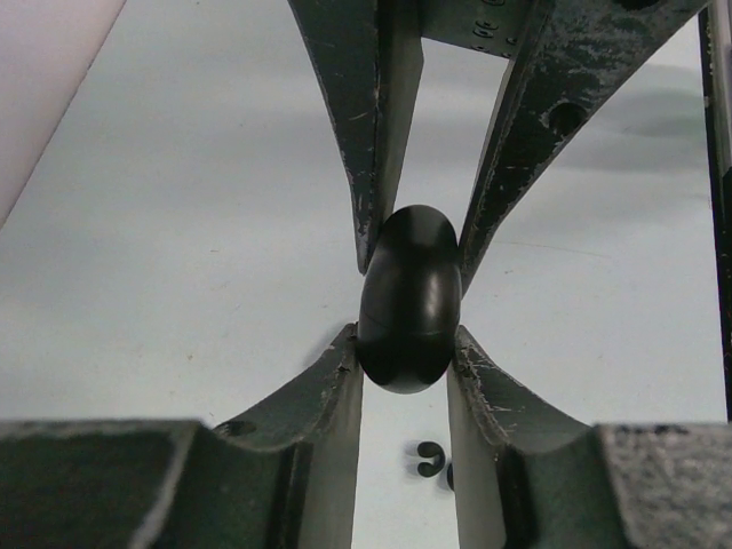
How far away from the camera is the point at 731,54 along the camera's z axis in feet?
1.614

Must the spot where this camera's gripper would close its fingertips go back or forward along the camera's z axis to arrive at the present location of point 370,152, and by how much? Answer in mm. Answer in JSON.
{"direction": "back", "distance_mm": 22}

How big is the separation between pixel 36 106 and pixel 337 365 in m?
0.619

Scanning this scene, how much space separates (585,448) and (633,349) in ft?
1.362

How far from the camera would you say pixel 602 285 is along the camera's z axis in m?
0.421

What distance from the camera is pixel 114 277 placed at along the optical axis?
0.501 metres

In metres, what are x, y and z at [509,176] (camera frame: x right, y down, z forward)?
(0.036, -0.024, 0.119)

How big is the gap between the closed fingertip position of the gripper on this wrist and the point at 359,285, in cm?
30.9

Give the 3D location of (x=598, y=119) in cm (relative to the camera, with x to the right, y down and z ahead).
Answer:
(24.2, -16.1, 48.9)

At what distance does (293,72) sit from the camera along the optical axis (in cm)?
57.5

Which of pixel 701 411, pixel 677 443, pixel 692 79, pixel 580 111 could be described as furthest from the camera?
pixel 692 79

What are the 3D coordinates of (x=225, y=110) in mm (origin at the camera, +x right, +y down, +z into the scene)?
(-155, -184, 567)

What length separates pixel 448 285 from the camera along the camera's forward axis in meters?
0.126

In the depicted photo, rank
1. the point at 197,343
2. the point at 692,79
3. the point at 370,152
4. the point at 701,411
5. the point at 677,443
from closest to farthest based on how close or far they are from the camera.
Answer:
1. the point at 677,443
2. the point at 370,152
3. the point at 701,411
4. the point at 197,343
5. the point at 692,79

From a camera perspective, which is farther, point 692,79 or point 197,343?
point 692,79

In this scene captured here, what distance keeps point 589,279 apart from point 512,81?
37.0 cm

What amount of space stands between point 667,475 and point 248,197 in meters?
0.512

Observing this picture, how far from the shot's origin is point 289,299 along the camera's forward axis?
462mm

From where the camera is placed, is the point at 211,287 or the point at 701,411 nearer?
the point at 701,411

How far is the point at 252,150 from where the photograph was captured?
0.539 meters

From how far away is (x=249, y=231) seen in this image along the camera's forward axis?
498 mm

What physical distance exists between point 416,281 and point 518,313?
1.069 feet

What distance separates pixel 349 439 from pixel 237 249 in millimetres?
409

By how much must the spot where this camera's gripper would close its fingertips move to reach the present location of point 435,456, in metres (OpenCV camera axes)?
(0.042, 0.125, 0.237)

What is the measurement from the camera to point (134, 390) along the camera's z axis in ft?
1.479

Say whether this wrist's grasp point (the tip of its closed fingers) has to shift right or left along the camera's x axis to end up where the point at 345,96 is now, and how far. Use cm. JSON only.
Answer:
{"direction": "left", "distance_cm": 1.8}
